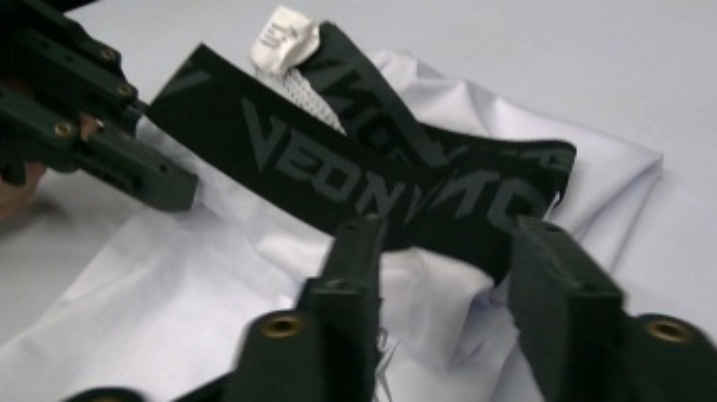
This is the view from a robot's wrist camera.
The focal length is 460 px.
> How wide is the white label where the fingers would close on it (millimetres)? Use a full sentence.
For the white label, the width is 20 mm.
> what is distance of the white cloth to the camera
Use millimetres. Use a full sentence.
The white cloth sits 191 mm from the camera.
